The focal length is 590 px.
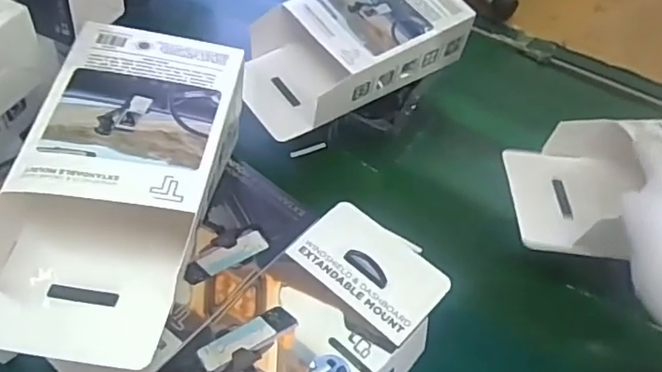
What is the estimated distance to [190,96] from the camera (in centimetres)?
44.3

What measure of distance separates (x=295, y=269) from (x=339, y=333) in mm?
71

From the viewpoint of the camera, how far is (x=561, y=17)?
2.890 feet

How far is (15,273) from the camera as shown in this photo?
41.1cm

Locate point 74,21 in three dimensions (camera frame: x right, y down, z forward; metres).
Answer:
(-0.214, -0.135, 0.488)

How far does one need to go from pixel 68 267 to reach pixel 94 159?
0.292 feet

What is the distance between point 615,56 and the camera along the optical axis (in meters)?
0.831

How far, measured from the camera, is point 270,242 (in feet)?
1.763

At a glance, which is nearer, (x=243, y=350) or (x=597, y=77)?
(x=243, y=350)

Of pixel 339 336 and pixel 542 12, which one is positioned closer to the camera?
pixel 339 336

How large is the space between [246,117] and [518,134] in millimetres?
349

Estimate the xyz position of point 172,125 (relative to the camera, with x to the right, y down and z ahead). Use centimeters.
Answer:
(-11.5, -4.2, 42.1)

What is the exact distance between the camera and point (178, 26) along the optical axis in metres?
0.876

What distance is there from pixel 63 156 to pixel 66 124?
0.032m

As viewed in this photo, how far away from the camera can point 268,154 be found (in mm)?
705

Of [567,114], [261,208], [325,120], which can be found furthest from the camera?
[567,114]

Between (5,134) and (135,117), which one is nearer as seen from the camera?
(135,117)

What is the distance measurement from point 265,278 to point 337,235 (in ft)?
0.256

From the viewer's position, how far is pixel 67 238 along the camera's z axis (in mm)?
420

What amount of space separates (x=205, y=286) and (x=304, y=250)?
0.094 m

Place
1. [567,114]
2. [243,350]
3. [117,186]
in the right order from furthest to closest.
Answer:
[567,114] → [243,350] → [117,186]

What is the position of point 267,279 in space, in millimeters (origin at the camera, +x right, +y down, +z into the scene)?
(-57, 84, 510)

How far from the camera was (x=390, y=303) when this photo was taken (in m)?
0.500
